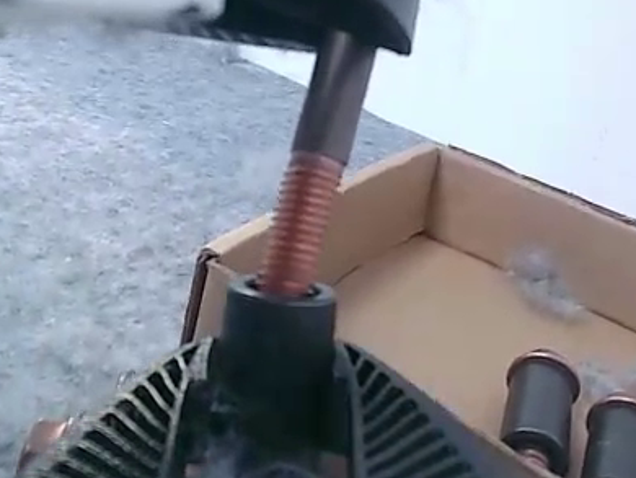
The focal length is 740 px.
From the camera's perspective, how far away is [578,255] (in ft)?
0.965

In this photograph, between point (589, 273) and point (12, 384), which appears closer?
point (12, 384)

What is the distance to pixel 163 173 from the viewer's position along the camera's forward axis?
0.323m

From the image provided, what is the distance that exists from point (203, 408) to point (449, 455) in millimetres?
40

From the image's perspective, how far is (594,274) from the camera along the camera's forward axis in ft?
0.963

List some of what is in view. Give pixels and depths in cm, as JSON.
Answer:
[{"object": "black sleeve", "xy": [273, 349], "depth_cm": 11.6}]

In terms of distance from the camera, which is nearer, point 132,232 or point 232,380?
point 232,380

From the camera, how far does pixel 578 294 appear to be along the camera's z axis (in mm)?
298

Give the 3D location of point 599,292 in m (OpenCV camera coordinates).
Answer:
(0.110, 0.021, 0.295)

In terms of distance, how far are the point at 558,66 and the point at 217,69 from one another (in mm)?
206

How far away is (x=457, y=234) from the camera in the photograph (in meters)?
0.313

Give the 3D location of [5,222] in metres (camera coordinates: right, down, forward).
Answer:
(-0.113, -0.006, 0.265)

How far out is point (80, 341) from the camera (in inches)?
8.53

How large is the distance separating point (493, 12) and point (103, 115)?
0.218 metres

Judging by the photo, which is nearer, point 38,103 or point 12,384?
point 12,384

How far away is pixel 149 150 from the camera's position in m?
0.342

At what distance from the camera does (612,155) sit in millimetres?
401
